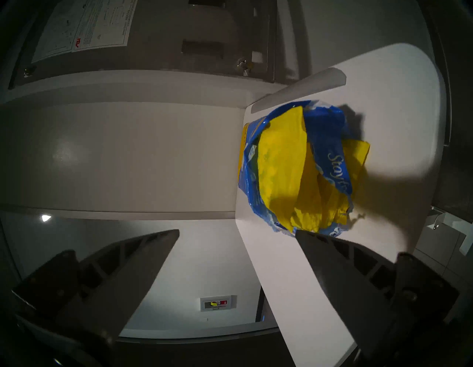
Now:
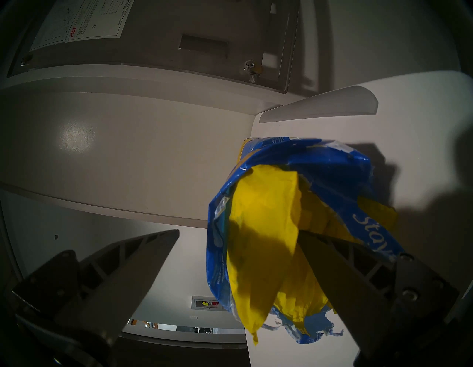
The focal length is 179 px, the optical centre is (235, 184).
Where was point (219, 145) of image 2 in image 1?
[215, 139]
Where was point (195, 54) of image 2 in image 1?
[195, 56]
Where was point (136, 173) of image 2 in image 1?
[140, 175]
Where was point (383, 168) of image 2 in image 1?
[353, 119]
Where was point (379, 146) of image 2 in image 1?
[350, 105]
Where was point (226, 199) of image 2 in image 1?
[254, 146]
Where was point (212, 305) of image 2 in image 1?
[220, 304]
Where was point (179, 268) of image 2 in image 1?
[183, 272]
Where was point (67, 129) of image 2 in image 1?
[67, 140]
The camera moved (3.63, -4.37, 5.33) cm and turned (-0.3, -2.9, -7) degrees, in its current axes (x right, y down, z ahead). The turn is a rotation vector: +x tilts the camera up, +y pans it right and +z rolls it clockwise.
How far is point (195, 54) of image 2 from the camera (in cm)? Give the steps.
In image 1: (195, 56)
Lens distortion: too large to triangulate
Estimated depth: about 28.0 cm
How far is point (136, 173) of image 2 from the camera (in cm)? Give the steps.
In image 1: (140, 175)
Lens distortion: small
Without the rotation = (140, 175) rotated by (0.3, 2.9, 7) degrees = (153, 164)
Parallax in x = 153 - 136 = 17 px
Pixels from centre = 153 - 235 = -82 px
Depth = (focal length * move right - pixels from centre * move ahead) / parallax = (179 * 3.63 - (-82) * 5.33) / 17 = (649.77 - (-437.06)) / 17 = 1086.83 / 17 = 63.9 cm
